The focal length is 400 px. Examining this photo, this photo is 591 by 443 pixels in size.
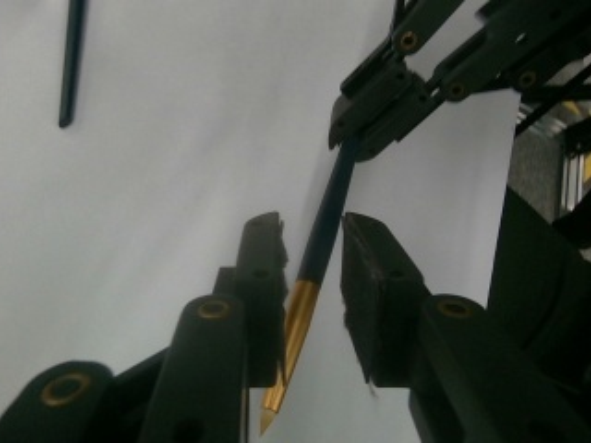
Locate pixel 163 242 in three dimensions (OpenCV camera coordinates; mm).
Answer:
(-63, 10, 186)

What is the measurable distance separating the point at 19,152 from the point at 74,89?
41 millimetres

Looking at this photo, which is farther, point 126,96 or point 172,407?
point 126,96

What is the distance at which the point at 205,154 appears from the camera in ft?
0.675

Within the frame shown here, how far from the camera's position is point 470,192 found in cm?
26.4

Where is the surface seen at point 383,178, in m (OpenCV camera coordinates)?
(0.052, -0.026, 0.242)

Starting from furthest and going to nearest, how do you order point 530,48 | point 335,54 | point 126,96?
point 335,54 → point 126,96 → point 530,48

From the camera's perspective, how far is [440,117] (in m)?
0.272

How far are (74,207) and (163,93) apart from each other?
0.245 ft

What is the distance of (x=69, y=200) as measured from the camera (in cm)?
17.6

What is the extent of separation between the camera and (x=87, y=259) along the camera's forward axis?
173mm

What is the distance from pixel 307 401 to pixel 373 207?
0.110 m

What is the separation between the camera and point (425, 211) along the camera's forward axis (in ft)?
0.809

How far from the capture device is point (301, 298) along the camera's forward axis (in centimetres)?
9.9

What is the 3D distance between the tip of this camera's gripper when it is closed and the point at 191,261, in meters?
0.093

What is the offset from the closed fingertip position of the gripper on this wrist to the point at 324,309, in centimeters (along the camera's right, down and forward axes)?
(1.1, 3.7, 9.3)

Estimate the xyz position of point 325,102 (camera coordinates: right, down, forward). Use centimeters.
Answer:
(1.8, -7.1, 24.2)

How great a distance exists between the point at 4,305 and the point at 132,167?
0.080m

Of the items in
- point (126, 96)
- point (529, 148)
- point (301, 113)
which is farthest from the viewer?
point (529, 148)

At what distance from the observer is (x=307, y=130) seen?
23.2 centimetres

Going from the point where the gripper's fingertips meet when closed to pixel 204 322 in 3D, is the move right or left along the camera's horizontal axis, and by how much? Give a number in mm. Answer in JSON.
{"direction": "left", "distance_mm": 19}

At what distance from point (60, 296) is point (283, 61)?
174 millimetres

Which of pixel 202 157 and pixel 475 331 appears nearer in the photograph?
pixel 475 331

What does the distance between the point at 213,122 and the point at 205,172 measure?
29mm

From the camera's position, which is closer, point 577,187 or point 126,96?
point 126,96

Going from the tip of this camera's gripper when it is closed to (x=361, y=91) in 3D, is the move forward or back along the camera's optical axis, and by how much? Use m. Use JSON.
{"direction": "forward", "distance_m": 0.035}

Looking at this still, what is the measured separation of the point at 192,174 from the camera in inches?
7.89
